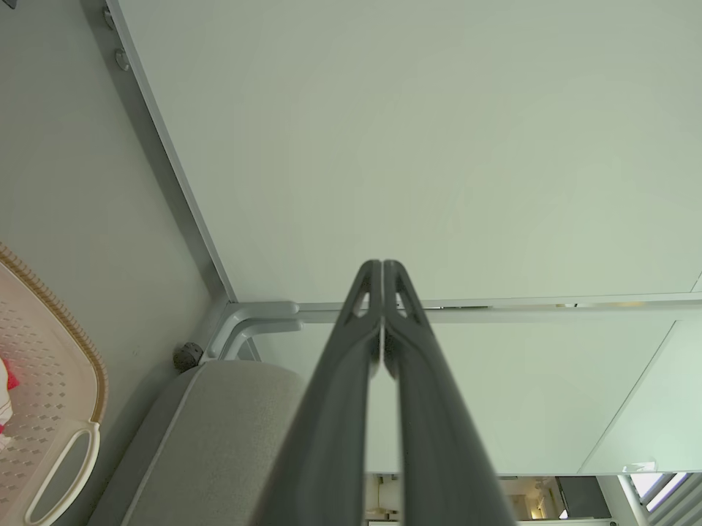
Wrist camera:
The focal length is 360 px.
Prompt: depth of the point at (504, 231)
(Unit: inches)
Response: 29.5

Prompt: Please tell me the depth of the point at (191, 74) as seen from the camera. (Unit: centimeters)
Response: 62.2

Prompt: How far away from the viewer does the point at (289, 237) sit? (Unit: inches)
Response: 32.4

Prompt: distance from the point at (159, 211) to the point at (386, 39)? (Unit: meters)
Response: 0.571

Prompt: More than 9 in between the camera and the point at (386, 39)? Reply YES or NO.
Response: YES

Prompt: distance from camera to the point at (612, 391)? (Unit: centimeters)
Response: 102.6

